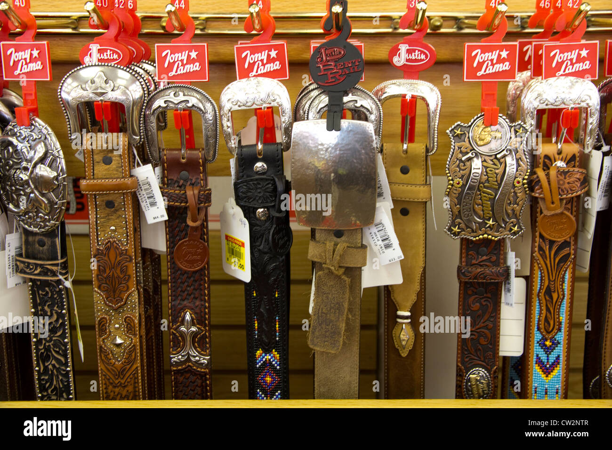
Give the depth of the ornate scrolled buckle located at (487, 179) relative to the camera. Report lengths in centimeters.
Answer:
62.8 cm
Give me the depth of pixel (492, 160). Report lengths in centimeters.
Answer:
62.8 cm
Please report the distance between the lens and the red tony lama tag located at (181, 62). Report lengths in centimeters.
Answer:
63.3 cm
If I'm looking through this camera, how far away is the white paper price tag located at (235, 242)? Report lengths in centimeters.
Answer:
65.5 cm
